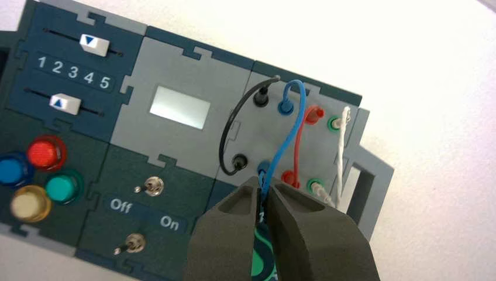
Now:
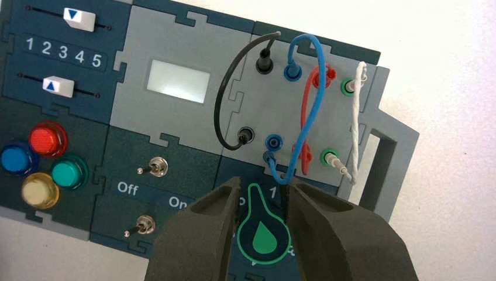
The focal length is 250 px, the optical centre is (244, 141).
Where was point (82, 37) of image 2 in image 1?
[93, 60]
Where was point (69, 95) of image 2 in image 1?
[75, 113]
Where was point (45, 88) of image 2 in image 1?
[52, 104]
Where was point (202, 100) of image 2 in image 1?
[201, 127]
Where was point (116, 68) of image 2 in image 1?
[122, 90]
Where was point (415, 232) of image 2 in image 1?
[391, 262]
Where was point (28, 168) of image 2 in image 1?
[21, 180]
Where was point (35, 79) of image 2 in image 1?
[43, 95]
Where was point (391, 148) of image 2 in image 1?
[370, 181]
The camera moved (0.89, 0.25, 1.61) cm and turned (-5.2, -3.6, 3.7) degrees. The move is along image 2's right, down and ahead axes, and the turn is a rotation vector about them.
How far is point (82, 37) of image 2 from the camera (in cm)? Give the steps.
In image 1: (93, 60)
Lens distortion: small
With the camera's turn undone = (93, 60) rotated by (5.2, 3.6, -3.7) degrees = (104, 47)
Disparity in x = 104 − 82 = 22 px
Pixels from centre = 104 − 244 = -140 px
Depth = (focal length × move right − pixels from centre × move ahead) / disparity = (250 × 0.89 − (-140) × 1.61) / 22 = (222.5 − (-225.4)) / 22 = 447.9 / 22 = 20.4 cm
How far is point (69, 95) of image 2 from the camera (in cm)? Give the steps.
In image 1: (75, 113)
Lens distortion: small
With the camera's turn undone = (75, 113) rotated by (5.2, 3.6, -3.7) degrees = (93, 102)
Disparity in x = 93 − 69 = 24 px
Pixels from centre = 93 − 244 = -151 px
Depth = (focal length × move right − pixels from centre × move ahead) / disparity = (250 × 0.89 − (-151) × 1.61) / 24 = (222.5 − (-243.11)) / 24 = 465.61 / 24 = 19.4 cm
